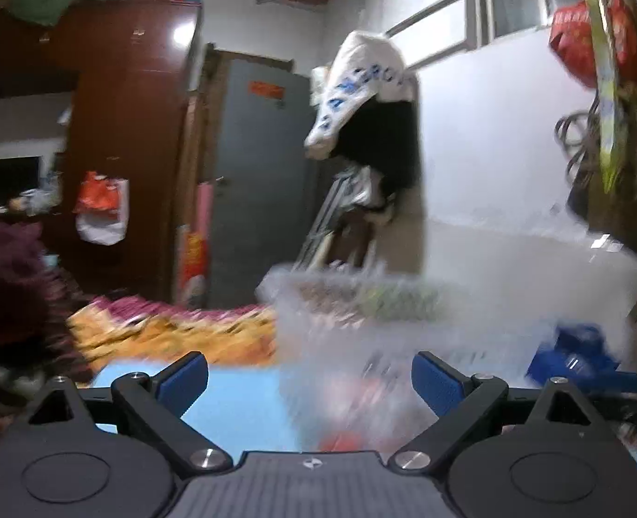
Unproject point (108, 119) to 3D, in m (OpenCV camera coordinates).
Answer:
(-1.416, -0.976, 1.916)

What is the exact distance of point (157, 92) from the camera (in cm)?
199.7

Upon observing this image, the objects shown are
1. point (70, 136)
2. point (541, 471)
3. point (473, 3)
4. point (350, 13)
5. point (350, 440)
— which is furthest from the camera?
point (350, 13)

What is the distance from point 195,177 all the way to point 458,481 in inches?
109.61

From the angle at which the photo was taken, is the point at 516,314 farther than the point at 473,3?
No

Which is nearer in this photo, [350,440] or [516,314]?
[350,440]

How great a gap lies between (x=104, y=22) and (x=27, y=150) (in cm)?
123.8

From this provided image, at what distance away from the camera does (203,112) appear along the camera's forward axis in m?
2.545

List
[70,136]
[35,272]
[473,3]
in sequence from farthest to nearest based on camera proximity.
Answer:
[70,136]
[473,3]
[35,272]

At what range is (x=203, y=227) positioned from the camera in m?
2.612

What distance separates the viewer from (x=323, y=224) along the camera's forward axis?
6.793 ft

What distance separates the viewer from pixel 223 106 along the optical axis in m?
2.466

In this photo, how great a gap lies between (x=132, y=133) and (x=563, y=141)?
235.1cm

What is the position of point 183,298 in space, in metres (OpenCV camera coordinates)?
(-1.011, 0.287, 2.450)

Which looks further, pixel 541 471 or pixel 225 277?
pixel 225 277

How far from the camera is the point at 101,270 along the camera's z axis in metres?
2.063

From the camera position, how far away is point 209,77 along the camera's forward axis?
255.9 cm

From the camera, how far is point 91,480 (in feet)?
0.140

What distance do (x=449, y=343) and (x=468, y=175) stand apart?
106.3cm

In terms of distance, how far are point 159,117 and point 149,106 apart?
11.1 cm

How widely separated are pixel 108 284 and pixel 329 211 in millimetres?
1588

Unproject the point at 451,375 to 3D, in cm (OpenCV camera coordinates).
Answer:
(4.7, 4.1, 11.2)

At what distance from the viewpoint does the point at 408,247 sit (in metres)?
1.477
